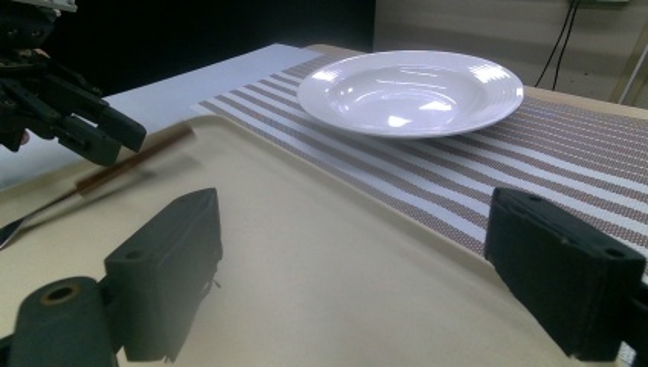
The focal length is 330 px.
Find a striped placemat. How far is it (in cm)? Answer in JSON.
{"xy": [563, 152], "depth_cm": 27.2}
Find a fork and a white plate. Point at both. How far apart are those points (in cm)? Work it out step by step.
Fork: pixel (101, 178), depth ≈ 27.6 cm
White plate: pixel (399, 94), depth ≈ 37.2 cm
Gap in the image plane ≈ 28.8 cm
Depth gap = 37.2 - 27.6 = 9.6 cm
Total distance = sqrt(gap in the image plane^2 + depth gap^2) = sqrt(28.8^2 + 9.6^2) = 30.4 cm
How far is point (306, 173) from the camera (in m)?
0.27
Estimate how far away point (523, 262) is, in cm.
8.0
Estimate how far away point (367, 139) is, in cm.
31.2
